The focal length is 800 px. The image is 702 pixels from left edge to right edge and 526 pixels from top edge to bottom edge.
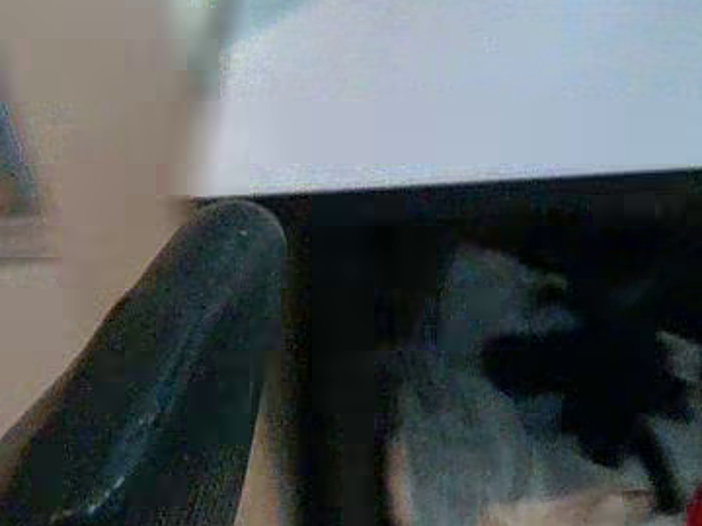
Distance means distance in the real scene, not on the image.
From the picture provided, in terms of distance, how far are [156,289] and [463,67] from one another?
340 mm

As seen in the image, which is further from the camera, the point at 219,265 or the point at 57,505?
the point at 219,265

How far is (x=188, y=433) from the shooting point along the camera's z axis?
72 mm

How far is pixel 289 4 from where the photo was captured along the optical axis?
18.66 inches

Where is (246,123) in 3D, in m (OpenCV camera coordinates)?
(-0.046, -0.062, 0.356)

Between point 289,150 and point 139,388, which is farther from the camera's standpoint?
point 289,150

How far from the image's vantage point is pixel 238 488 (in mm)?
90

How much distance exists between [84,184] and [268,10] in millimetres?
145

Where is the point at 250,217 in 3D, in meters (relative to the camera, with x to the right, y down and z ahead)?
(-0.012, -0.006, 0.098)

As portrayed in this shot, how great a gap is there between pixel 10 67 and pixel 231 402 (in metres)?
0.352

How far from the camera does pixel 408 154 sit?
0.330 meters

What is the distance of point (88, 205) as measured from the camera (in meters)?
0.443

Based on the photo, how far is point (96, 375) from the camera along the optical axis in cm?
7.1

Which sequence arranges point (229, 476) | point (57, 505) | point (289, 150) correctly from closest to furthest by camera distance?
1. point (57, 505)
2. point (229, 476)
3. point (289, 150)

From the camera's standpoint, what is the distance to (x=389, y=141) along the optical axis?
0.339m

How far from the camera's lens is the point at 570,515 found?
2.289ft

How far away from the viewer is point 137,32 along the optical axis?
1.226 ft

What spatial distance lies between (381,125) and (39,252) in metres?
0.229

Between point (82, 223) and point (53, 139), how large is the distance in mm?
56

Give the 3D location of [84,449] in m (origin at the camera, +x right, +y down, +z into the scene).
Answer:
(-0.020, 0.014, 0.064)

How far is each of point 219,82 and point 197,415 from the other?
0.335 metres

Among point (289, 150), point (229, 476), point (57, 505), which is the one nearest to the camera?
point (57, 505)

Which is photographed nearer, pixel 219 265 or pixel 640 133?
pixel 219 265
